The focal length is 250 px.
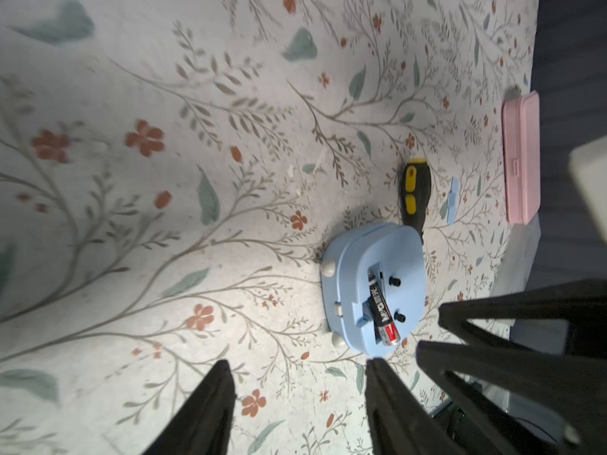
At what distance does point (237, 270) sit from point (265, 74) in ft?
0.386

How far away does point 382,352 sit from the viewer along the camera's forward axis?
0.193 m

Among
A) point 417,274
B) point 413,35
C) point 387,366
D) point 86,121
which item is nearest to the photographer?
point 387,366

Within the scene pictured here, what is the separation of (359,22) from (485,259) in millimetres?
383

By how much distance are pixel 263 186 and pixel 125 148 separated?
7.6cm

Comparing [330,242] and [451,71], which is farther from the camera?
[451,71]

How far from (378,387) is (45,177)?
149mm

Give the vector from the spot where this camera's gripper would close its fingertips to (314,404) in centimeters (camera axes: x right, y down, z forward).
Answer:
(1.2, 8.4, 11.2)

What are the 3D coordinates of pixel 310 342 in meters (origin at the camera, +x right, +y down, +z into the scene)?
(0.006, 0.084, 0.200)

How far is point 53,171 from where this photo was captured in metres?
0.104

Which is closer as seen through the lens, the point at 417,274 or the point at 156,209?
the point at 156,209

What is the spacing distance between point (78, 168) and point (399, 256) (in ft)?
0.653

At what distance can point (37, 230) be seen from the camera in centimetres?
10.2

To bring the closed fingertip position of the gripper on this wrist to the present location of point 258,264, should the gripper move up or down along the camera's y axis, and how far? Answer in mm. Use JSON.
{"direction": "up", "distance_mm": 28}

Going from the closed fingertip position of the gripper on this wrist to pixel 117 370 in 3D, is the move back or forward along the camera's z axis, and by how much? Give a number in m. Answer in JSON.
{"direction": "forward", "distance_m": 0.027}

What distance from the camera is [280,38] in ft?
0.546

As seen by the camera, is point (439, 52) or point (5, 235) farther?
point (439, 52)

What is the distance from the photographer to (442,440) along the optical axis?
2.41 inches

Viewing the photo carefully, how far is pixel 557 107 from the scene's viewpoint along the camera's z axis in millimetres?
505

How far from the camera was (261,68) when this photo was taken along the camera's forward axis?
0.159 metres

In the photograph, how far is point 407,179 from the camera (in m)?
0.249

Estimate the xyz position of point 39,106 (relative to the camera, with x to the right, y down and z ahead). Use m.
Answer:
(-0.107, -0.046, 0.100)

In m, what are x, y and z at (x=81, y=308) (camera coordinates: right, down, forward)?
(-0.100, 0.034, 0.112)

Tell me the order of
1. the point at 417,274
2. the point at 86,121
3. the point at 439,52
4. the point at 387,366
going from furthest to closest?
1. the point at 439,52
2. the point at 417,274
3. the point at 86,121
4. the point at 387,366

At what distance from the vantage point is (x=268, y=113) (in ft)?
0.539

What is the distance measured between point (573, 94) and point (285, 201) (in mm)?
638

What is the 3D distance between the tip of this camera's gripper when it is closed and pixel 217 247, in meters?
0.083
